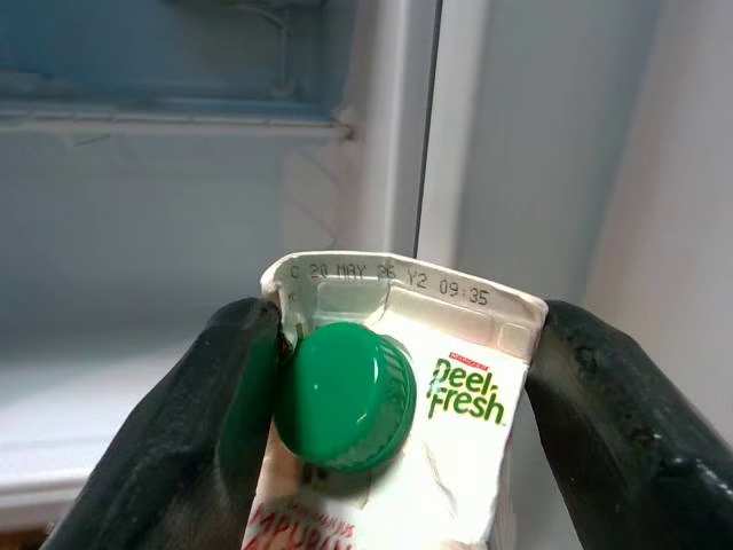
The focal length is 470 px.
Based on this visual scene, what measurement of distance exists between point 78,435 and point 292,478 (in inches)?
10.50

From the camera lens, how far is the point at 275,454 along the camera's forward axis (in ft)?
0.305

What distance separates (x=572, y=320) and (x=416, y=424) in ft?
0.116

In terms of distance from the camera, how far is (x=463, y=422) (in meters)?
0.089

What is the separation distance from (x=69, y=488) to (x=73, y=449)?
28mm

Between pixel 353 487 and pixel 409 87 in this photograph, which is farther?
pixel 409 87

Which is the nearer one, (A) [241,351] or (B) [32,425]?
(A) [241,351]

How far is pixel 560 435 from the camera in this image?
0.260 ft

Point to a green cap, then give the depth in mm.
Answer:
[343, 397], 85 mm

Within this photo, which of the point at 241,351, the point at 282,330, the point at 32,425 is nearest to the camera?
the point at 241,351

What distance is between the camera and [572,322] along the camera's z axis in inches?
3.16

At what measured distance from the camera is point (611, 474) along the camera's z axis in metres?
0.064

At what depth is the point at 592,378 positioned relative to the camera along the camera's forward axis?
69 mm

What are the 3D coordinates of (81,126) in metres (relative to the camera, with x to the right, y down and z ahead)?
(-0.201, -0.101, 0.326)

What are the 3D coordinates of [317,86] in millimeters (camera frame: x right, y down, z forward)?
(-49, -186, 468)

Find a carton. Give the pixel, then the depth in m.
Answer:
(441, 417), 0.090 m

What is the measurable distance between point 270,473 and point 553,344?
0.060m

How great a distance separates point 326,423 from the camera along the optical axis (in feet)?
0.277

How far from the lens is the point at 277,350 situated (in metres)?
0.093
